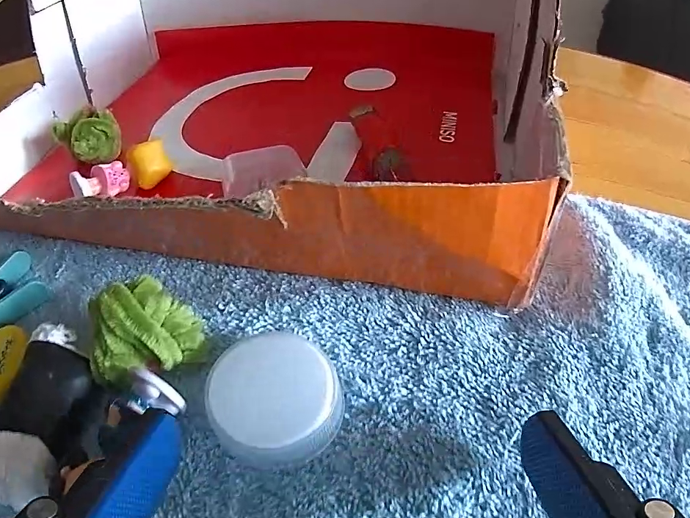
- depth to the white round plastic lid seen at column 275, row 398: 11.9 centimeters
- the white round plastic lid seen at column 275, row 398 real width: 3.8 centimeters
